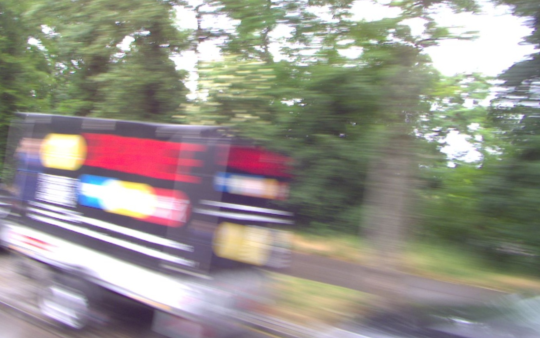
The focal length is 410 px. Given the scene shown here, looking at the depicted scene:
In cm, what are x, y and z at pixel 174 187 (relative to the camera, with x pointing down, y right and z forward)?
(16, -87, 362)

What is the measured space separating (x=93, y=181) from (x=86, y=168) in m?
0.18

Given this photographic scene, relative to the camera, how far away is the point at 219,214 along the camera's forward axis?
12.1ft

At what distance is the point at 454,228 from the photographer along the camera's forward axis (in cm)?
1217

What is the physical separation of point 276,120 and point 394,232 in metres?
9.80

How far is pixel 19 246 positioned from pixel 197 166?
2.79 metres

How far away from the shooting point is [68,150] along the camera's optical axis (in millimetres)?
4456

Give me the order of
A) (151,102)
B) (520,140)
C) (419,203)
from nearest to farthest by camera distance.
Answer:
(520,140) → (419,203) → (151,102)

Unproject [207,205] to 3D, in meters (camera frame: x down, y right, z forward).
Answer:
(0.31, -0.56, 3.56)

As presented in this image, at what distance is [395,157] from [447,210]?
27.4ft

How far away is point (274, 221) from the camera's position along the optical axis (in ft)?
15.4

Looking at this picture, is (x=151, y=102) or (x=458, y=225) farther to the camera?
(x=151, y=102)

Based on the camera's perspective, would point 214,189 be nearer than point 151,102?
Yes

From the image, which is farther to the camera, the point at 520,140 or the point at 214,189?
the point at 520,140

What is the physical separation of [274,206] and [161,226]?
141 centimetres

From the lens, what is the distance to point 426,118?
548 centimetres

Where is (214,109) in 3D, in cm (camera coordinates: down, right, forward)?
(-169, -169, 1226)

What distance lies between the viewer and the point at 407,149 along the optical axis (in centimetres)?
558

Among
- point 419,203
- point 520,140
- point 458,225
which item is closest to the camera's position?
point 520,140

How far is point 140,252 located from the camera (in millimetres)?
3735

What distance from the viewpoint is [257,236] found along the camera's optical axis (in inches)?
172

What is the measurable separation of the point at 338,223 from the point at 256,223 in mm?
7997

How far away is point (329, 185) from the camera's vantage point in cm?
1252
